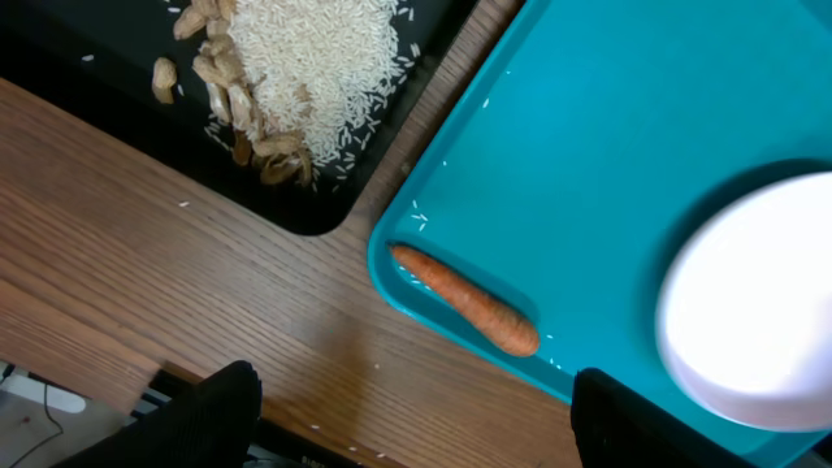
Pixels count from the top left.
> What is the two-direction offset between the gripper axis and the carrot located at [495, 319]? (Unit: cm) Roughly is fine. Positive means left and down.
[-5, 11]
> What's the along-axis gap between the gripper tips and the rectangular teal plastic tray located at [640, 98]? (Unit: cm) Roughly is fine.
20
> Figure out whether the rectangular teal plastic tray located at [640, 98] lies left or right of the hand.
right
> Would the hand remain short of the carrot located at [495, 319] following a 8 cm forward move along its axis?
yes
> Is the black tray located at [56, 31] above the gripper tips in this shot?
yes
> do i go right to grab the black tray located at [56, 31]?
no
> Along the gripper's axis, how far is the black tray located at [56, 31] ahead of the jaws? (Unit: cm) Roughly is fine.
19
